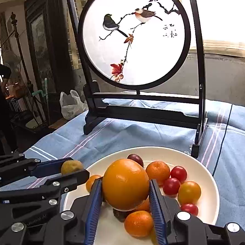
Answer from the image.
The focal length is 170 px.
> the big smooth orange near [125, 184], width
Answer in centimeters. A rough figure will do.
about 3 centimeters
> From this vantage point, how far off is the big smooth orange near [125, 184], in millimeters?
about 115 millimeters
